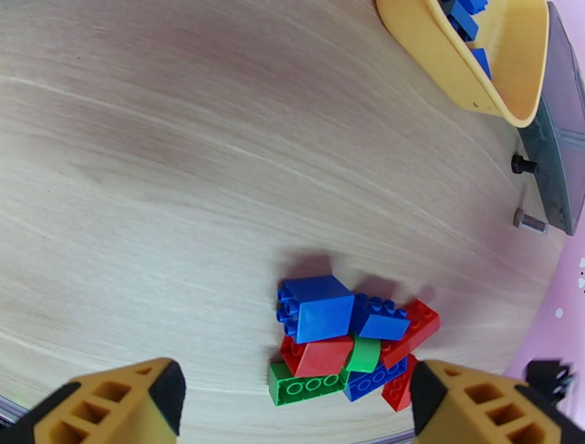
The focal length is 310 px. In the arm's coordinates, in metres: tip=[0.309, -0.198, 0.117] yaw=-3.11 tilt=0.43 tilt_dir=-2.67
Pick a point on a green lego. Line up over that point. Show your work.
Green lego: pixel (287, 389)
Spot straight below the gripper: (228, 257)
Error right in the image ≈ 0.030 m
Error up in the image ≈ -0.106 m
Image right, in the arm's axes = (cos(yaw), sin(yaw)) = (cos(-3.11), sin(-3.11)) = (-1.000, -0.032)
Image up, in the arm's axes = (-sin(yaw), cos(yaw)) = (0.032, -1.000)
Move = error right × image right + error up × image up = 0.030 × (-1.000, -0.032) + (-0.106) × (0.032, -1.000) = (-0.033, 0.105) m
Goal = tip + move = (0.309, -0.198) + (-0.033, 0.105) = (0.276, -0.093) m
Distance to move = √((-0.033)² + 0.105²) = 0.110 m
Lined up to begin with (within 0.02 m)? 0.110 ≥ 0.02, so no
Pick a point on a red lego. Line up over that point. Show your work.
Red lego: pixel (322, 358)
Spot straight below the gripper: (228, 257)
Error right in the image ≈ 0.051 m
Error up in the image ≈ -0.072 m
Image right, in the arm's axes = (cos(yaw), sin(yaw)) = (cos(-3.11), sin(-3.11)) = (-1.000, -0.032)
Image up, in the arm's axes = (-sin(yaw), cos(yaw)) = (0.032, -1.000)
Move = error right × image right + error up × image up = 0.051 × (-1.000, -0.032) + (-0.072) × (0.032, -1.000) = (-0.053, 0.070) m
Goal = tip + move = (0.309, -0.198) + (-0.053, 0.070) = (0.256, -0.128) m
Distance to move = √((-0.053)² + 0.070²) = 0.088 m
Lined up to begin with (within 0.02 m)? 0.088 ≥ 0.02, so no
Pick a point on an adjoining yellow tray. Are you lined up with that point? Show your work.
Adjoining yellow tray: pixel (512, 36)
Spot straight below the gripper: (228, 257)
Error right in the image ≈ 0.278 m
Error up in the image ≈ 0.209 m
Image right, in the arm's axes = (cos(yaw), sin(yaw)) = (cos(-3.11), sin(-3.11)) = (-1.000, -0.032)
Image up, in the arm's axes = (-sin(yaw), cos(yaw)) = (0.032, -1.000)
Move = error right × image right + error up × image up = 0.278 × (-1.000, -0.032) + 0.209 × (0.032, -1.000) = (-0.271, -0.218) m
Goal = tip + move = (0.309, -0.198) + (-0.271, -0.218) = (0.038, -0.416) m
Distance to move = √((-0.271)² + (-0.218)²) = 0.348 m
Lined up (within 0.02 m)? 0.348 ≥ 0.02, so no
